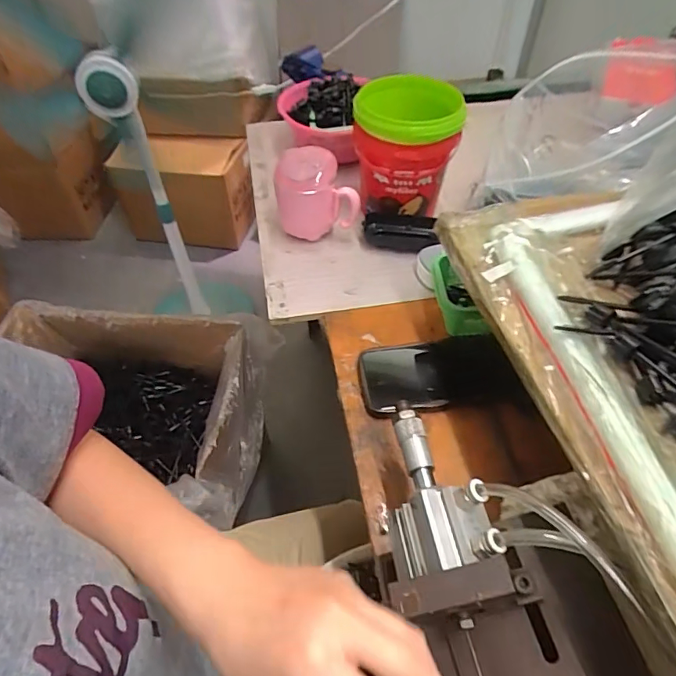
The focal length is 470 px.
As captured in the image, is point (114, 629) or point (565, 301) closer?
point (114, 629)

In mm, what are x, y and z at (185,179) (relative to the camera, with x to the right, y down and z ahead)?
(-476, -493, 1458)

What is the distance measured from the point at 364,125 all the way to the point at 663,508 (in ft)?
1.524

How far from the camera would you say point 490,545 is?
0.283 metres

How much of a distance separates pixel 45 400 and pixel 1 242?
56.58 inches

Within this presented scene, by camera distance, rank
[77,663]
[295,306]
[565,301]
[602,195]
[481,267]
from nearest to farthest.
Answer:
[77,663], [565,301], [481,267], [602,195], [295,306]

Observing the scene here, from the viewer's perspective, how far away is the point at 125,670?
232mm

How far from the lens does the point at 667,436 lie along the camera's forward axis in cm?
29.1

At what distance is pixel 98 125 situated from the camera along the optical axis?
1528 millimetres

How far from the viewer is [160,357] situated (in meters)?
0.991

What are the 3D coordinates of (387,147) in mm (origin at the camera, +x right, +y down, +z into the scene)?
(58, -221, 544)

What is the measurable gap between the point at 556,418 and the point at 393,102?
1.584 feet

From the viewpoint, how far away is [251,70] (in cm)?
137.9

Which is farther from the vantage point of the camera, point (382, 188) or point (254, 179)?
point (254, 179)

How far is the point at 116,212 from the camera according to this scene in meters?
1.740

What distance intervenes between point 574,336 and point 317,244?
37.3cm

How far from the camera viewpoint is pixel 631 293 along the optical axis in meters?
0.370

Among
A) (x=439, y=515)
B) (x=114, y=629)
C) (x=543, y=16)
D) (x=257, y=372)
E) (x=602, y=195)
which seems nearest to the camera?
(x=114, y=629)

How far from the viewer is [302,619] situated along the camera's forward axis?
0.221 meters

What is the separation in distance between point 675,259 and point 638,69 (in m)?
0.617

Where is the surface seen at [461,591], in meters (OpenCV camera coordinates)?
(0.070, 0.145, 0.267)

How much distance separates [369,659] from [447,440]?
0.855 ft

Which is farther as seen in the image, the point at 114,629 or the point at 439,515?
the point at 439,515
